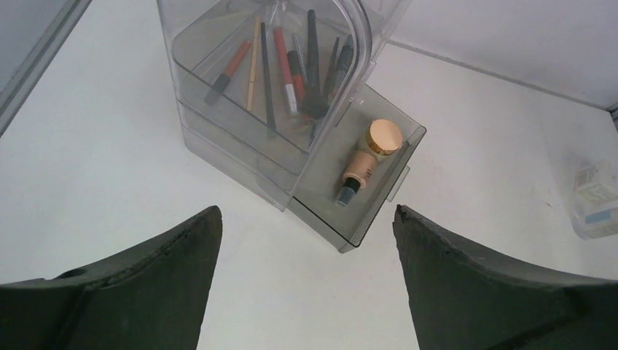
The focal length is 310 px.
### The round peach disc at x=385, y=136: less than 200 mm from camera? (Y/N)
N

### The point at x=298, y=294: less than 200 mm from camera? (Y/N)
N

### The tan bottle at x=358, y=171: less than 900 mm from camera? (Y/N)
Y

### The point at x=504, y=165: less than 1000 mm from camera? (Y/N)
Y

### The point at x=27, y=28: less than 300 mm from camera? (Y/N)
N

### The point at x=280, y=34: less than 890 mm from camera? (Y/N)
Y

